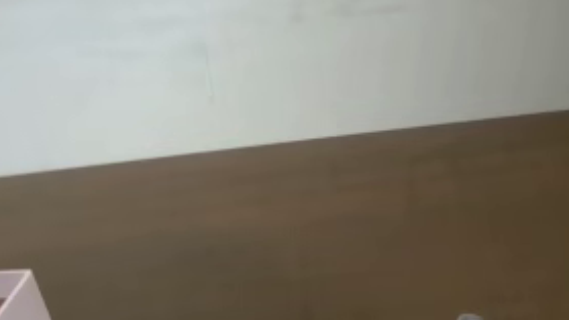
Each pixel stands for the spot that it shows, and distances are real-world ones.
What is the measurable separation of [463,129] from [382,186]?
0.129 metres

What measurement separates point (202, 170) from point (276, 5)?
0.159 meters

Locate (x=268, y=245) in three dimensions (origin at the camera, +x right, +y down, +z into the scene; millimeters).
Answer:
(-11, 62, 472)

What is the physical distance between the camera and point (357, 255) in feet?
1.459

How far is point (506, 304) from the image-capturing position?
1.229 ft

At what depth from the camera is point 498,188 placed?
50.0 cm

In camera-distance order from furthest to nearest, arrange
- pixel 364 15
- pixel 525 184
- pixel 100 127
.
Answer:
pixel 100 127, pixel 364 15, pixel 525 184

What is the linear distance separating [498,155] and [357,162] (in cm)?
12.0

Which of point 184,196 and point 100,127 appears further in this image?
point 100,127

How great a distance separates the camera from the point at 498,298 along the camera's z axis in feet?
1.252

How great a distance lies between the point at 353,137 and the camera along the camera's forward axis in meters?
0.627

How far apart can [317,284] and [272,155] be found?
8.31 inches

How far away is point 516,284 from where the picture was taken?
39.1 cm

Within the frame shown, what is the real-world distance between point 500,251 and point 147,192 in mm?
304

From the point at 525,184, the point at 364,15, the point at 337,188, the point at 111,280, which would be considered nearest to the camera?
the point at 111,280

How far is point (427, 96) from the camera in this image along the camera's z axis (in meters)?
0.613

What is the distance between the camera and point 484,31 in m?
0.586

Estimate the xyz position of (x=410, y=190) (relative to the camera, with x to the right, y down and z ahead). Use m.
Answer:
(0.100, 0.025, 0.516)

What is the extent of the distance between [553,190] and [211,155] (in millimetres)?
309

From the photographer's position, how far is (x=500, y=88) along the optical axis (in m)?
0.608

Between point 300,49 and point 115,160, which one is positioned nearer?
point 300,49

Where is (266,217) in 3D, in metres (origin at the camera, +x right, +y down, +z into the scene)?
(-0.013, 0.044, 0.510)

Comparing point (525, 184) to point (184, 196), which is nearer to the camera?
point (525, 184)
